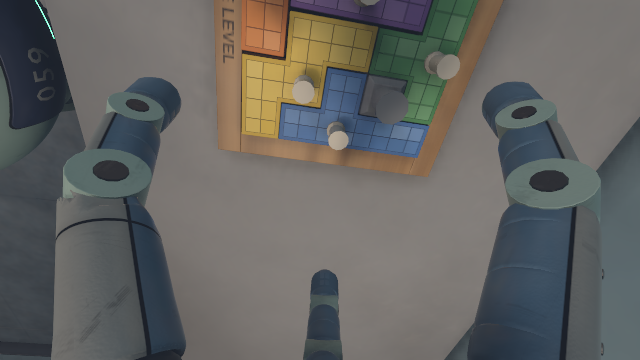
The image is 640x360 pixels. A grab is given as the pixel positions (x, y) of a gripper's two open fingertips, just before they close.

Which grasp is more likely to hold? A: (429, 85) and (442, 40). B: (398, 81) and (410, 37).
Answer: A

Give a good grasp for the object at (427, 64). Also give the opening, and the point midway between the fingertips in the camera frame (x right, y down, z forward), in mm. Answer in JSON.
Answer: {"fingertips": [[426, 86], [449, 39]], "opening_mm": 42, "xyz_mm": [109, -108, 247]}

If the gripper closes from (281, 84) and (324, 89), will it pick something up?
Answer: Yes

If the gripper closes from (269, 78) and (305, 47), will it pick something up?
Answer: No

